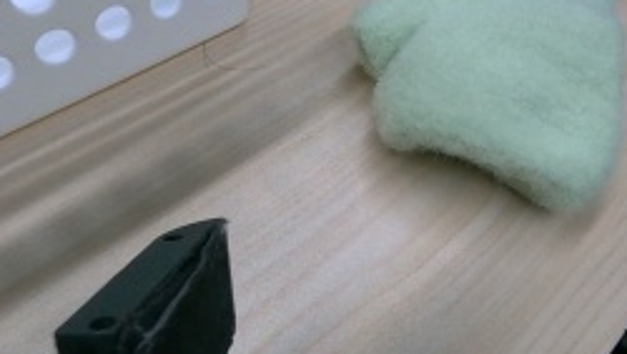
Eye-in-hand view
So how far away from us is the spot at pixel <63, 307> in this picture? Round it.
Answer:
13 centimeters
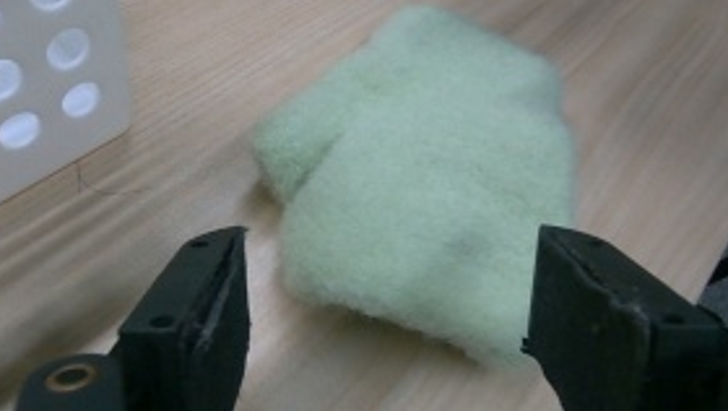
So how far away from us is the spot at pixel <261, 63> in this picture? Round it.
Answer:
18 centimeters
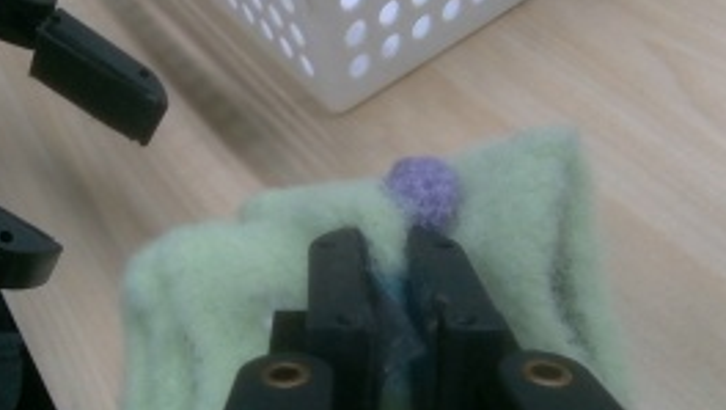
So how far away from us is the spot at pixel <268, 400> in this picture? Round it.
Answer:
6 centimeters
